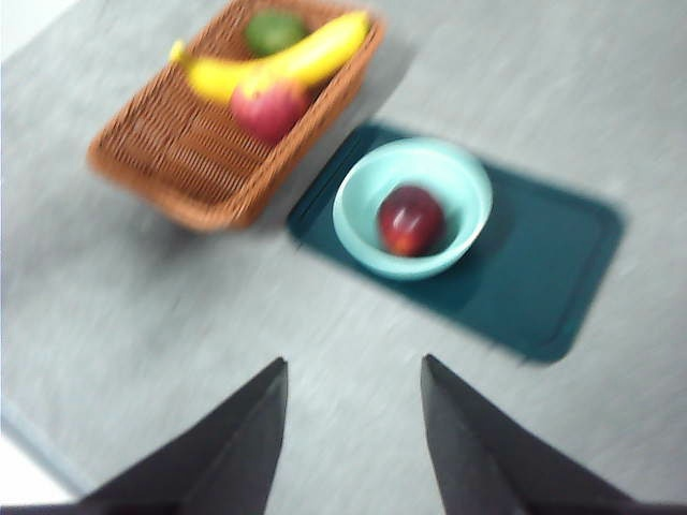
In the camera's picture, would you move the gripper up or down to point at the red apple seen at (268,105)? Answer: Up.
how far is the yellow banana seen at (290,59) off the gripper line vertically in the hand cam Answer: 8.0 cm up.
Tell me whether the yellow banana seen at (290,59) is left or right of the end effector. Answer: Left.
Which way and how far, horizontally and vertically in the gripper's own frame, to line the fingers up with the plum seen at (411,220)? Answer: 4.6 cm to the right and 3.8 cm down.
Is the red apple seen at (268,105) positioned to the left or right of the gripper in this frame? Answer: Left.
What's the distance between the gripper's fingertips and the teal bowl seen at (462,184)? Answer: Approx. 30.9 cm.
